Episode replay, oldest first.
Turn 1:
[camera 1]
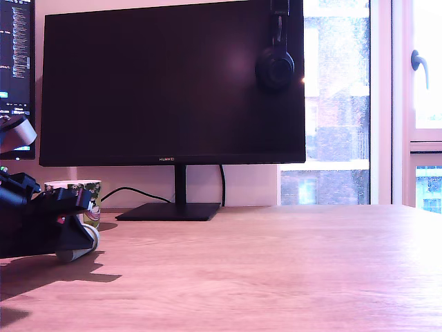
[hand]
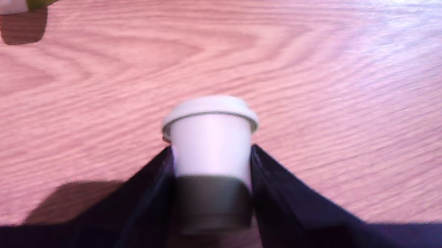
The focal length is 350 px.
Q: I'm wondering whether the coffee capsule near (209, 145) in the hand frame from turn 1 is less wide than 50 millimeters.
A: yep
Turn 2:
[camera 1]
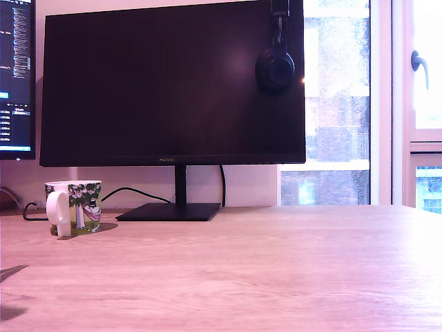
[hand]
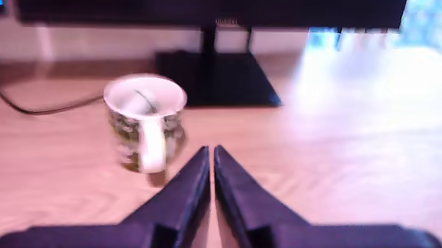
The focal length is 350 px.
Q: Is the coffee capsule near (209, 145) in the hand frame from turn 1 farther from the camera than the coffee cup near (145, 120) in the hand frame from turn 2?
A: nope
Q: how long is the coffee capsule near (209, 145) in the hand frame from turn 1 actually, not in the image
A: 42 millimeters
